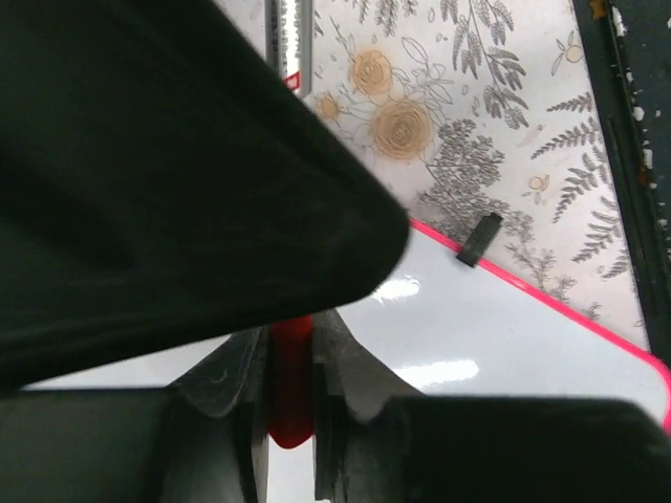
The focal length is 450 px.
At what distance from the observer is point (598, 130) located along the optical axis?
0.861 feet

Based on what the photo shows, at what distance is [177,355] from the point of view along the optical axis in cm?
28.4

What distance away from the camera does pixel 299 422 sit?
0.106 metres

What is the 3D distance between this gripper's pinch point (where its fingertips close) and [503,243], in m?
0.204

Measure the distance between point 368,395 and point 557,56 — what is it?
252mm

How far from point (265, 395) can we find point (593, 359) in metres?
0.254

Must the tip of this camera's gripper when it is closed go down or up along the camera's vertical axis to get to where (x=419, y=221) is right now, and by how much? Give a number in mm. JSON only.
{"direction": "up", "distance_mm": 41}

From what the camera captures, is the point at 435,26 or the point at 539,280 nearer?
the point at 435,26

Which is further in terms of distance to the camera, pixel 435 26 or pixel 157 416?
pixel 435 26

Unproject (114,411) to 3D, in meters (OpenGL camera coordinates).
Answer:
(-0.016, -0.012, -0.032)

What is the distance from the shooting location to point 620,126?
0.258 metres

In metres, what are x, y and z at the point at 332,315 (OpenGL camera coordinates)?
(-0.001, -0.018, -0.126)

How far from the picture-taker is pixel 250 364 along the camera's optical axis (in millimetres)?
89

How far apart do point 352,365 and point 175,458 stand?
0.177 ft

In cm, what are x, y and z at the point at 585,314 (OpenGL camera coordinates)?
(16.4, -4.2, -30.6)

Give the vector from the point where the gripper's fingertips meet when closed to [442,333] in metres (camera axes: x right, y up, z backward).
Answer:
(0.078, -0.030, -0.132)

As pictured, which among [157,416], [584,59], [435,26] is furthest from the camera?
[435,26]

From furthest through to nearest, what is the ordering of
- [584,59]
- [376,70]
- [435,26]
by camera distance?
1. [376,70]
2. [435,26]
3. [584,59]

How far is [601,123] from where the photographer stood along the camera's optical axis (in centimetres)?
26.1

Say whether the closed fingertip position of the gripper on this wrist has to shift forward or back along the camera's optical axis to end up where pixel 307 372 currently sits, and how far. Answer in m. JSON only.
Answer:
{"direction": "back", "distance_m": 0.042}

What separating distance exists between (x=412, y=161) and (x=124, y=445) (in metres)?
0.297

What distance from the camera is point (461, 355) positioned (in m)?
0.277

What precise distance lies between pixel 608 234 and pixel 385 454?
0.950 ft

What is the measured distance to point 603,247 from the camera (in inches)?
11.26

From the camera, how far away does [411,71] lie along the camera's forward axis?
0.287 meters

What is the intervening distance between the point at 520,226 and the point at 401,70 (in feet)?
0.415

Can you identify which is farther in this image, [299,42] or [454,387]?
[454,387]
